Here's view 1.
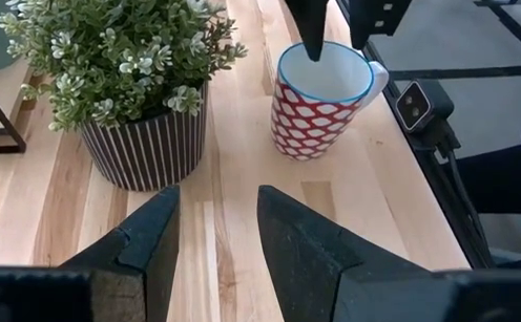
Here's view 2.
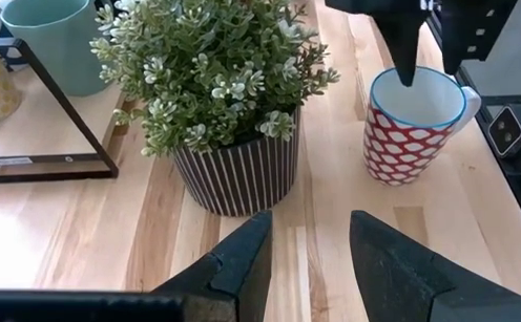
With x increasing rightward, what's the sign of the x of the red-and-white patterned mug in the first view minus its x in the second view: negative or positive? negative
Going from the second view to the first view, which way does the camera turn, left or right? right
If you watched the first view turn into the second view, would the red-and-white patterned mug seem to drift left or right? right
